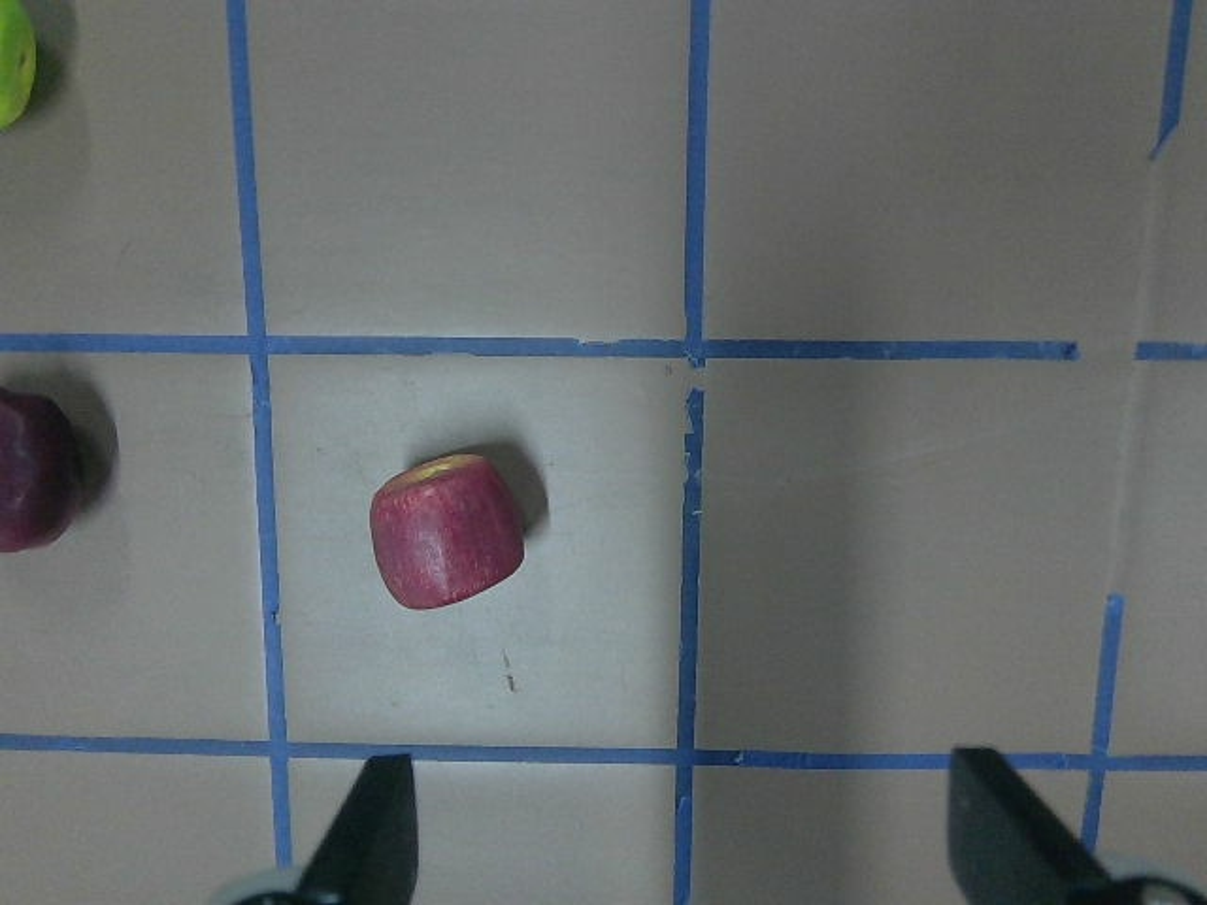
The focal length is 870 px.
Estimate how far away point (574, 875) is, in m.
0.530
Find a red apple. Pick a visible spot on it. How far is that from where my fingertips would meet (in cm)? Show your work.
Where the fingertips would meet: pixel (676, 769), depth ~ 16.0 cm
Red apple: pixel (446, 536), depth ~ 44.1 cm
Forward = object depth - fingertip depth = 44.1 - 16.0 = 28.1 cm
Right of the fingertips ~ -9.4 cm
Down from the fingertips ~ -1.7 cm
Distance = sqrt(forward**2 + right**2 + down**2) = sqrt(28.1**2 + (-9.4)**2 + (-1.7)**2) = 29.7 cm
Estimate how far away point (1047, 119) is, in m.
0.450
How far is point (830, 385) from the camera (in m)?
0.476
